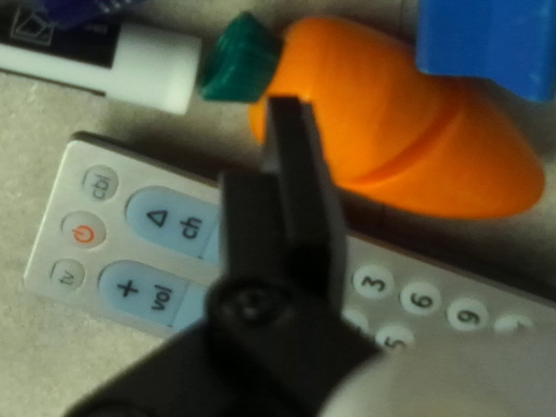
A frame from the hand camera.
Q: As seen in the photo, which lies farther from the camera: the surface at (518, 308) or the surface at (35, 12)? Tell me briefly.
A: The more distant is the surface at (518, 308).
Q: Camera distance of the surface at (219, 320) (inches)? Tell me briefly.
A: Roughly 4.2 inches.
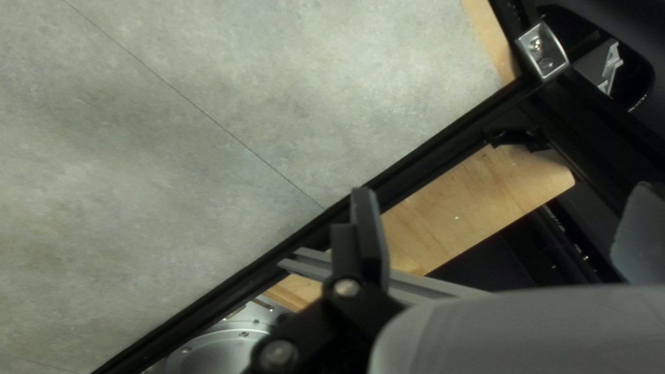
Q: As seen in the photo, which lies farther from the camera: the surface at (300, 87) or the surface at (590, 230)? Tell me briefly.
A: The more distant is the surface at (590, 230).
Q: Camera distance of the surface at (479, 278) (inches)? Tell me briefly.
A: Roughly 21.2 inches.
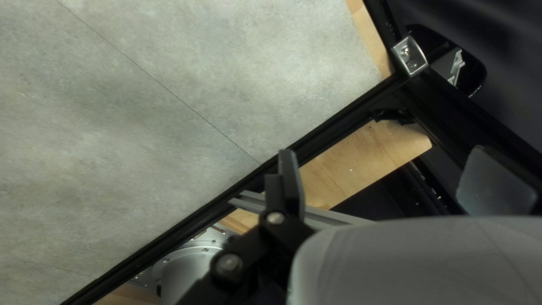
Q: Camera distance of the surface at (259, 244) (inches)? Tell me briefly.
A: Roughly 4.1 inches.
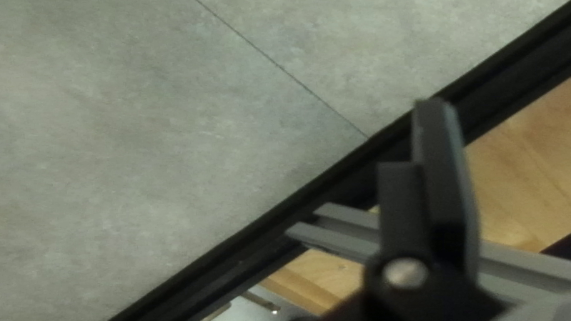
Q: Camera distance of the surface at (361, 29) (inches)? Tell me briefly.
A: Roughly 11.9 inches.
